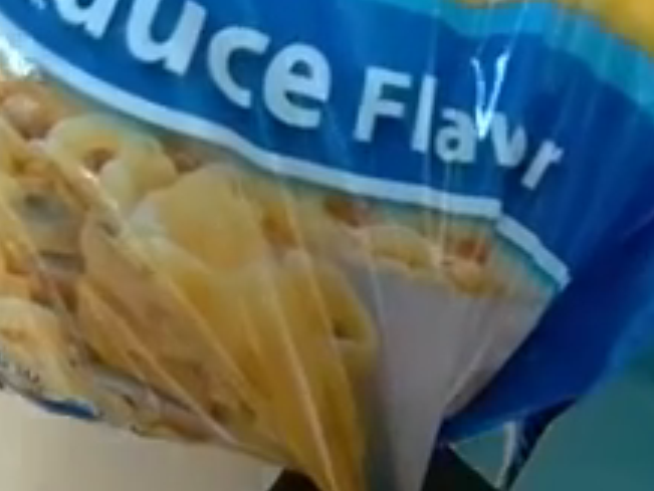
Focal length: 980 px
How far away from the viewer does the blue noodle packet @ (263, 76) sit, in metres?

0.106 m

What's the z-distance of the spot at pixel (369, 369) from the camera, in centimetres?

10.1 cm

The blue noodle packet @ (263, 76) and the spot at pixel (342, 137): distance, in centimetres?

1.1 cm

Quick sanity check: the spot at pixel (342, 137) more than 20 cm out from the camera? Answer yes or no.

No

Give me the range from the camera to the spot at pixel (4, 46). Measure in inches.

4.3 in

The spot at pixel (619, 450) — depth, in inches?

11.8 in

